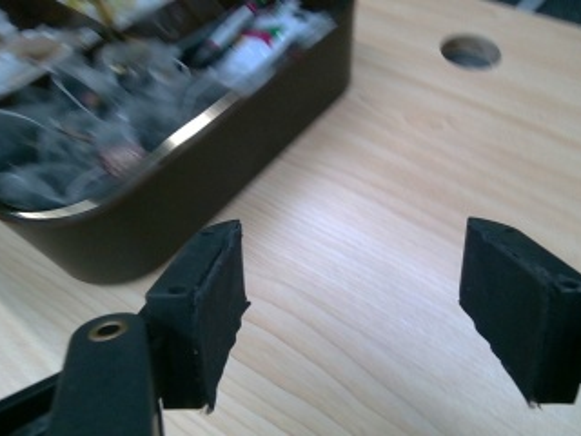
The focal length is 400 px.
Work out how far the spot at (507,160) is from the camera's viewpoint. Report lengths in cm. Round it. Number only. 25
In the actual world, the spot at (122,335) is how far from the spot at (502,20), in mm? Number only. 401
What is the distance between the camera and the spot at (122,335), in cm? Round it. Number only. 7
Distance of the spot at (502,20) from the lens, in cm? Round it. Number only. 34
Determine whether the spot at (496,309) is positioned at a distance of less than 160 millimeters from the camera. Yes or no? Yes
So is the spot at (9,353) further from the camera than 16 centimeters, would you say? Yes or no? Yes
